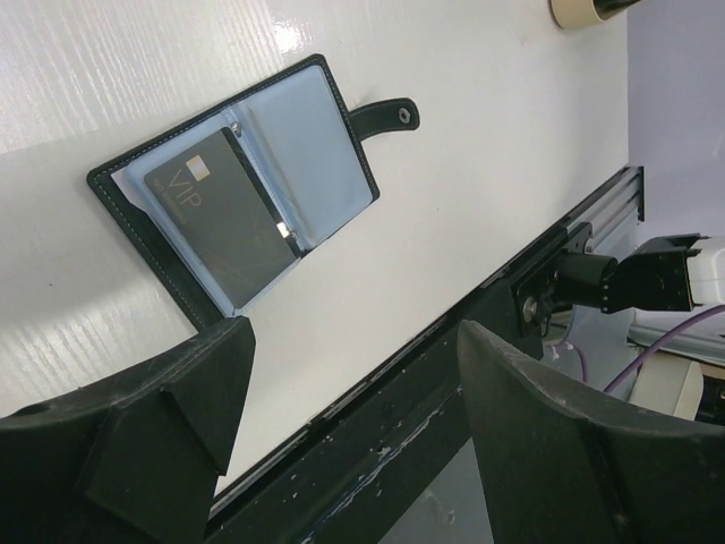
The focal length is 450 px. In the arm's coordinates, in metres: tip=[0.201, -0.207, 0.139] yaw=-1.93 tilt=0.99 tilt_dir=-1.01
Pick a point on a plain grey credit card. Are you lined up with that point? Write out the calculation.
Plain grey credit card: at (210, 192)
Going straight down, the gripper lands at: (208, 278)
Offset right in the image ≈ 0.003 m
Offset up in the image ≈ 0.045 m
Image right, in the arm's axes = (cos(yaw), sin(yaw)) = (cos(-1.93), sin(-1.93)) = (-0.352, -0.936)
Image up, in the arm's axes = (-sin(yaw), cos(yaw)) = (0.936, -0.352)
Move = offset right * image right + offset up * image up = 0.003 * (-0.352, -0.936) + 0.045 * (0.936, -0.352) = (0.041, -0.019) m
Goal = tip + move = (0.201, -0.207) + (0.041, -0.019) = (0.242, -0.226) m
Length of the move = sqrt(0.041^2 + (-0.019)^2) = 0.045 m
Lined up (within 0.02 m)? 0.045 >= 0.02, so no
